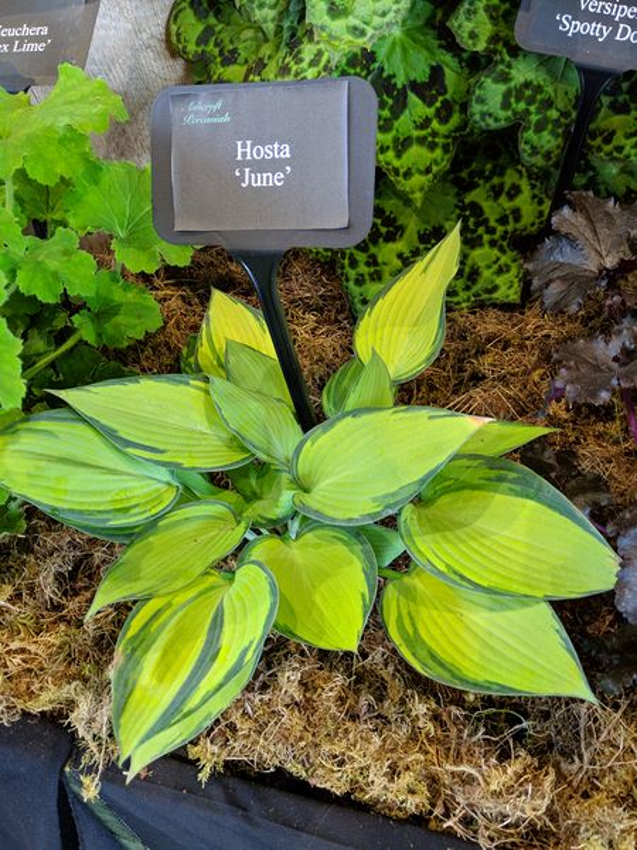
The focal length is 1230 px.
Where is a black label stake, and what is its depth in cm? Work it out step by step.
Location: (279, 327)
Endpoints: (255, 252), (309, 429)
Apparent size = √((309 − 255)² + (429 − 252)²) = 185 px
Physical size ≈ 9.9 cm
Depth = focal length × physical size / apparent size = 1230 × 9.9 / 185 = 65.8 cm
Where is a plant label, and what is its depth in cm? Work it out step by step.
Location: (264, 163)
Endpoints: (153, 169), (374, 157)
Apparent size = √((374 − 153)² + (169 − 157)²) = 221 px
Physical size ≈ 11.0 cm
Depth = focal length × physical size / apparent size = 1230 × 11.0 / 221 = 61.2 cm
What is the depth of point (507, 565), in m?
0.641
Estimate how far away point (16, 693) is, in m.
0.722
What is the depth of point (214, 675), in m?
0.622
